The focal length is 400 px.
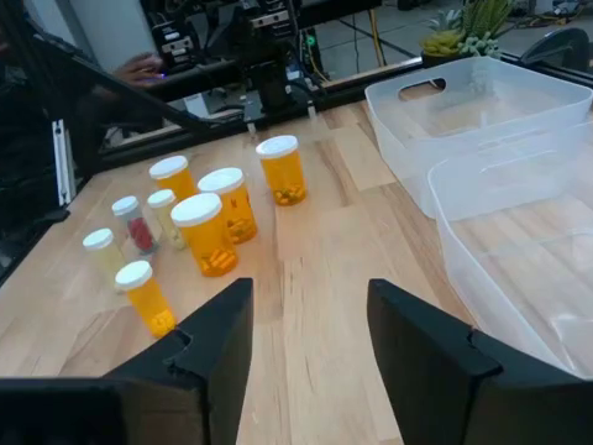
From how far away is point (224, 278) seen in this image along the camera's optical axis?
1.192ft

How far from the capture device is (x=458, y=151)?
0.322 m

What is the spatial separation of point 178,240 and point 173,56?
266mm

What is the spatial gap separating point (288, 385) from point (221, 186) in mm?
195

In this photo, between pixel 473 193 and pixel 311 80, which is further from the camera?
pixel 311 80

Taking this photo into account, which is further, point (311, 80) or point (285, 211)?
point (311, 80)

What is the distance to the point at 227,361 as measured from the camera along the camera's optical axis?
0.233 feet

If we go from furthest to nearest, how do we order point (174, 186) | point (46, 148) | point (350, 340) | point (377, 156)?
point (46, 148), point (377, 156), point (174, 186), point (350, 340)

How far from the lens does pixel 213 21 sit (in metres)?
0.494

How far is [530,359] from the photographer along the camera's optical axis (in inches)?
2.59

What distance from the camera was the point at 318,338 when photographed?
0.282 meters

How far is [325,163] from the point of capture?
0.514 meters

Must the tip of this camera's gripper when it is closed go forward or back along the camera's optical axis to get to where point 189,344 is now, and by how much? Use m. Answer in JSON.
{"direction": "back", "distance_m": 0.042}

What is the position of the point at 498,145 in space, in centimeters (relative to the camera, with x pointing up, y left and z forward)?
(6.0, -15.6, 31.7)

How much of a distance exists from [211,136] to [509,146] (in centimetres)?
50.7

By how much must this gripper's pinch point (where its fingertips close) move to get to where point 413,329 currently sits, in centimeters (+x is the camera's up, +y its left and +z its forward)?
(-0.2, -1.8, -3.0)

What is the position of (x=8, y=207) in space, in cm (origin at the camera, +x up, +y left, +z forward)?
(3.0, 55.8, 74.2)

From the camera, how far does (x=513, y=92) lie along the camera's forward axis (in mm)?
424

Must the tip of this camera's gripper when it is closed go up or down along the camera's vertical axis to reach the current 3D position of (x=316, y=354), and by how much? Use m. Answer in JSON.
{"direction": "down", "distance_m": 0.070}

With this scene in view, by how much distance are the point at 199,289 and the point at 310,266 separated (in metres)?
0.103

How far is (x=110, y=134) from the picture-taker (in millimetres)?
749

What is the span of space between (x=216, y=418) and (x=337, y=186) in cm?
40.5

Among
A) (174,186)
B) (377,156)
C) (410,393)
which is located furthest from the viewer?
(377,156)

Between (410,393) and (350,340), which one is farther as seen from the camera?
(350,340)

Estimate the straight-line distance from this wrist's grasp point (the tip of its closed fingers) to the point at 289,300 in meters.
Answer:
0.215

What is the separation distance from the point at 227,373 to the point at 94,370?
0.939 ft

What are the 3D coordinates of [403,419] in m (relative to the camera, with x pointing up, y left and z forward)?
(-0.042, -0.023, 0.085)
